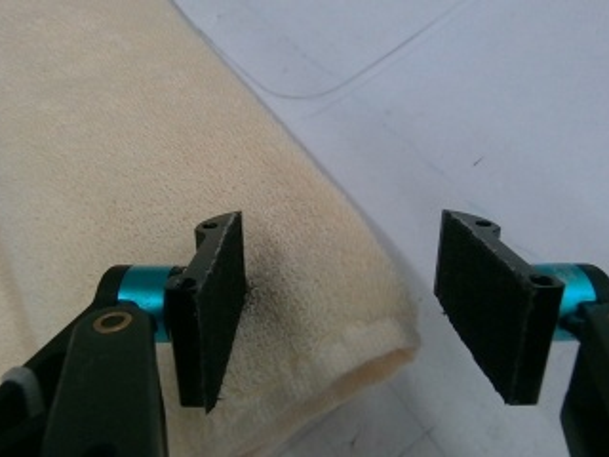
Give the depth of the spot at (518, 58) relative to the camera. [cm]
16.0

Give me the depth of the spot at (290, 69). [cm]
16.9

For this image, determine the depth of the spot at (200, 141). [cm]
15.7

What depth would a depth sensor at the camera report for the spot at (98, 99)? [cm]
17.5

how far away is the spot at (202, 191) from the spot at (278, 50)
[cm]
7.4

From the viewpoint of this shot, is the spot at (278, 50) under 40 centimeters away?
yes

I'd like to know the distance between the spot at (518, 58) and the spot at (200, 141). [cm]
12.7

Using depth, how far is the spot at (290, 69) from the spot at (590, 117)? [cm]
11.2

